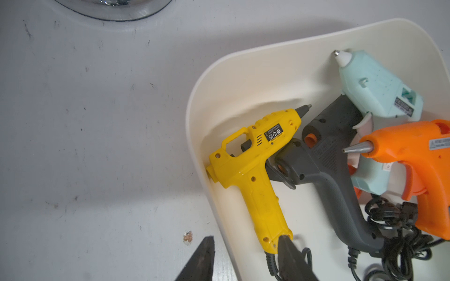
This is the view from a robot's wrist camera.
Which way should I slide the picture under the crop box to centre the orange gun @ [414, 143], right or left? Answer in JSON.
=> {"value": "left"}
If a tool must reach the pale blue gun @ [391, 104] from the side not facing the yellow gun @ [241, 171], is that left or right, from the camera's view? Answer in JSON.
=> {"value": "right"}
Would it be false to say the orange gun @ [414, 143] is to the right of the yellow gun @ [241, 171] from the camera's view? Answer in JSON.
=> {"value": "no"}
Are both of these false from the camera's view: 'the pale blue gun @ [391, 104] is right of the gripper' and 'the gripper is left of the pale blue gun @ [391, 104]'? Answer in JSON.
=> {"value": "no"}
